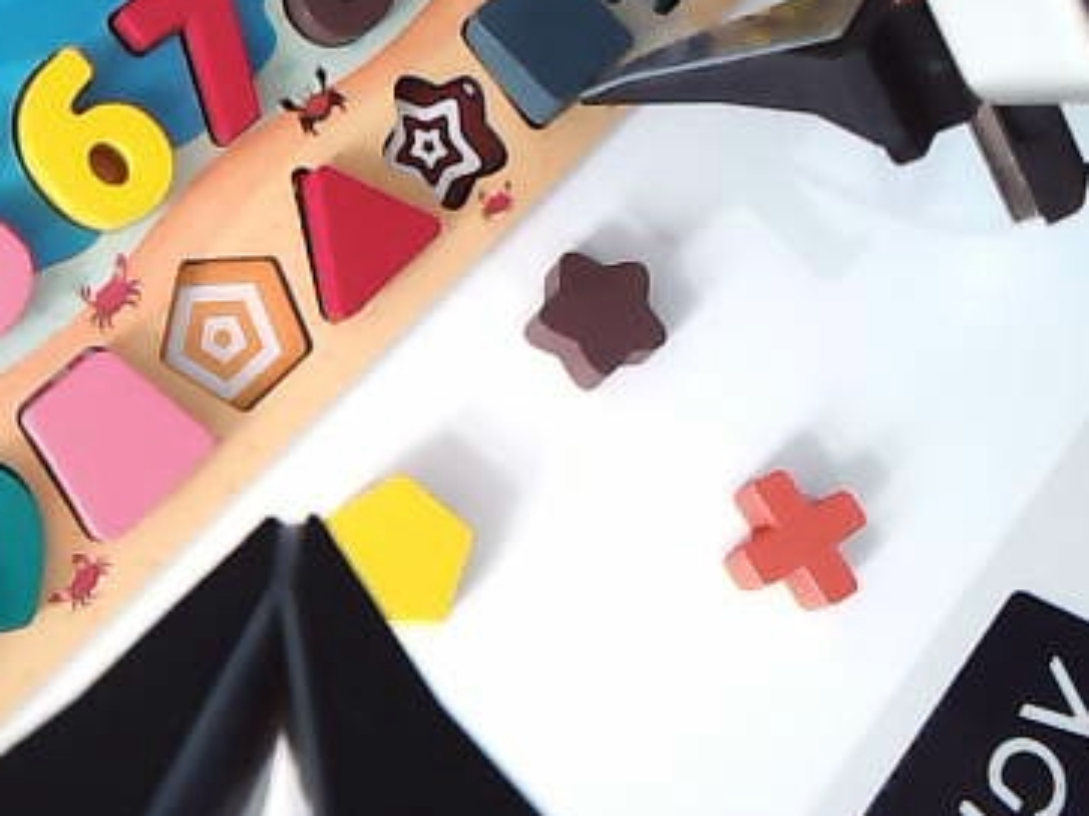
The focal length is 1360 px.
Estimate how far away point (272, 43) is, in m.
0.324
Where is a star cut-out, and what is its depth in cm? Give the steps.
Pixel: (594, 320)
Opposite edges: (551, 272), (649, 357)
Span in pixels = sqrt((649 - 551)^2 + (357 - 272)^2) = 130 px
Physical span: about 3.2 cm
Distance from the camera = focal length * physical span / span in pixels = 1360 * 3.2 / 130 = 33.5 cm
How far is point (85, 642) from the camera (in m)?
0.292
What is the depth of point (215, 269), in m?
0.313
